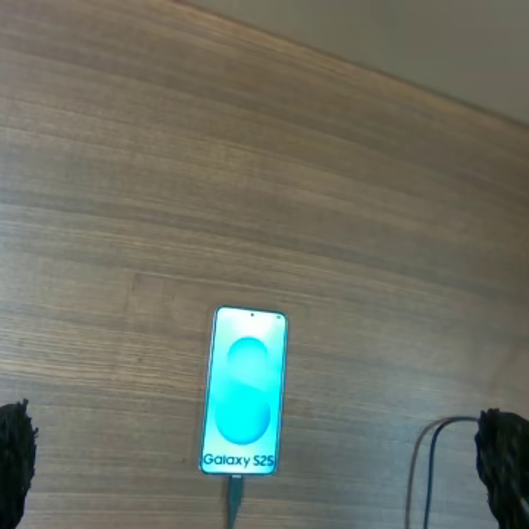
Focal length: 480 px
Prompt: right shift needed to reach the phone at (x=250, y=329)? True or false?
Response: False

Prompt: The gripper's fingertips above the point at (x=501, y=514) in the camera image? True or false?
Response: True

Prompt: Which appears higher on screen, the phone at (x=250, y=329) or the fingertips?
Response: The phone at (x=250, y=329)

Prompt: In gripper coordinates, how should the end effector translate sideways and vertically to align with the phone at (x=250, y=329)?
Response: Left 1.4 cm / down 17.6 cm

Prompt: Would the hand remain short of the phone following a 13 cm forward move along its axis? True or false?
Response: True

